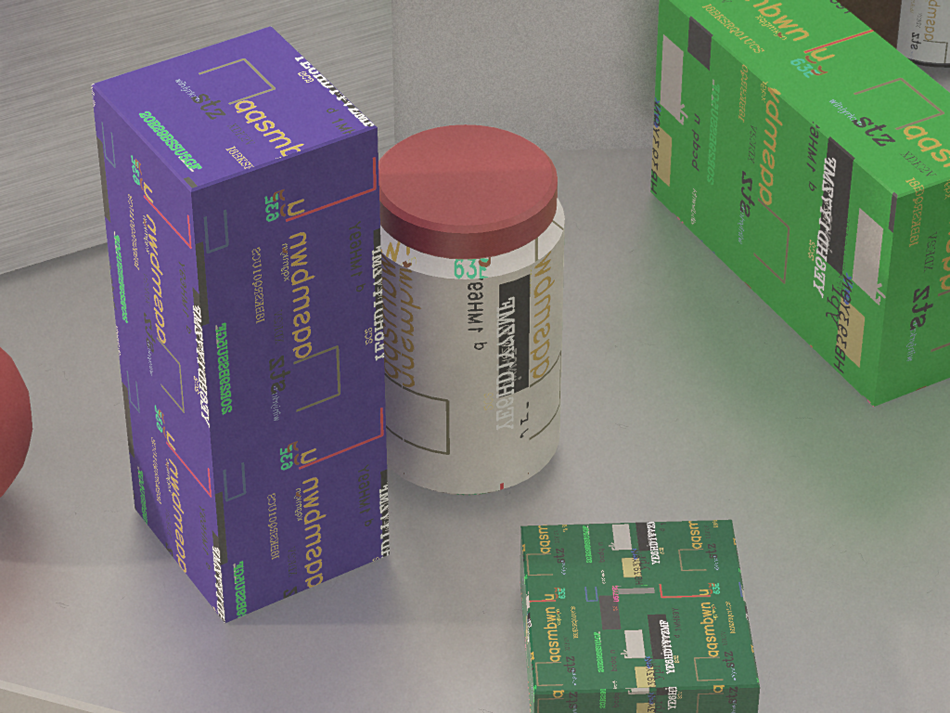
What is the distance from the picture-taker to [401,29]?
1.218 m

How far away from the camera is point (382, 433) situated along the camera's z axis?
1018 millimetres

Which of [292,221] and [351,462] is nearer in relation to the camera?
[292,221]

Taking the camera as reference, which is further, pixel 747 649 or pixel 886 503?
pixel 886 503

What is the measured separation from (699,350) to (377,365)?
19.7 centimetres

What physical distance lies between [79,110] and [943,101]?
0.346 meters

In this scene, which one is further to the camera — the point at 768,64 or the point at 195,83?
the point at 768,64

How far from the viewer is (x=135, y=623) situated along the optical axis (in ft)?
3.378

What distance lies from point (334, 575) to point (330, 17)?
0.265 meters

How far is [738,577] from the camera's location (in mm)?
1005

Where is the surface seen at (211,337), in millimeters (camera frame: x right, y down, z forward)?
(-87, -6, 948)

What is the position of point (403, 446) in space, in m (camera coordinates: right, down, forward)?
(-0.027, 0.034, 1.071)

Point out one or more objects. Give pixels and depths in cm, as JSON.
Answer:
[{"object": "box", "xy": [636, 618], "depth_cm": 98.9}]

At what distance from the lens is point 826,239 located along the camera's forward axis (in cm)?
111.4

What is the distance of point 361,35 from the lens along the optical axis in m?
1.205

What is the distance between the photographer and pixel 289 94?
0.950 metres

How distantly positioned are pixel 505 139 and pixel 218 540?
0.591 ft

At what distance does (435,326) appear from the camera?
1026 millimetres
